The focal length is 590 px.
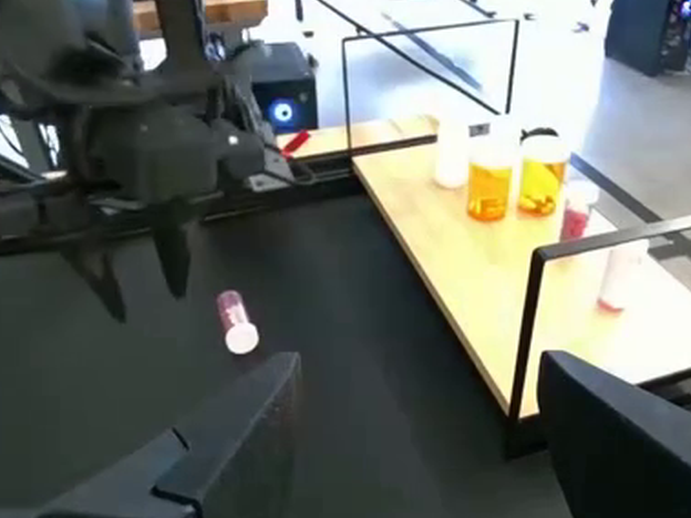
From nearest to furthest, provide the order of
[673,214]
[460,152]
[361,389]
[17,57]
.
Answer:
1. [17,57]
2. [361,389]
3. [460,152]
4. [673,214]

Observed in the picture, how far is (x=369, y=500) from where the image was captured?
0.387 m

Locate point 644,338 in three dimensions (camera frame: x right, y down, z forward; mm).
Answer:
(224, 59, 432)

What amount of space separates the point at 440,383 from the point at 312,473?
0.409 feet

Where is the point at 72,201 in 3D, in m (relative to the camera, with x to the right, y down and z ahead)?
(-0.147, -0.031, 0.330)

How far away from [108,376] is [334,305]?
201 mm

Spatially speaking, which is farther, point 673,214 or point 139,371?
point 673,214

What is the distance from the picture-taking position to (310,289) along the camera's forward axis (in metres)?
0.575

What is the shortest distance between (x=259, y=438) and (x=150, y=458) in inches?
0.60

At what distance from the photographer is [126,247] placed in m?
0.656

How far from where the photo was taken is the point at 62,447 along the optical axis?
0.440 meters

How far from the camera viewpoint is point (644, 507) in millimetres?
70

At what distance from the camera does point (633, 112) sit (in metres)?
2.902

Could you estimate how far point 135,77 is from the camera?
1.095 feet

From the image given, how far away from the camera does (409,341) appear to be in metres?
0.506

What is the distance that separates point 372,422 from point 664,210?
2.119m

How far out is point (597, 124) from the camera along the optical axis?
110.87 inches

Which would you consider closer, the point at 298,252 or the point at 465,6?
the point at 298,252

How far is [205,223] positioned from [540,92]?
9.497 ft

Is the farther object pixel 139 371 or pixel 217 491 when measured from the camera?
pixel 139 371

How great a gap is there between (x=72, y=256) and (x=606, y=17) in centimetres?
414.9

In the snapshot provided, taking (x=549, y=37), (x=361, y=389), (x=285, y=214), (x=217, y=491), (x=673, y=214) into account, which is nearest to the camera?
(x=217, y=491)

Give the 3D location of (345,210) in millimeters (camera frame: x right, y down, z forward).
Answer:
(1, -55, 691)
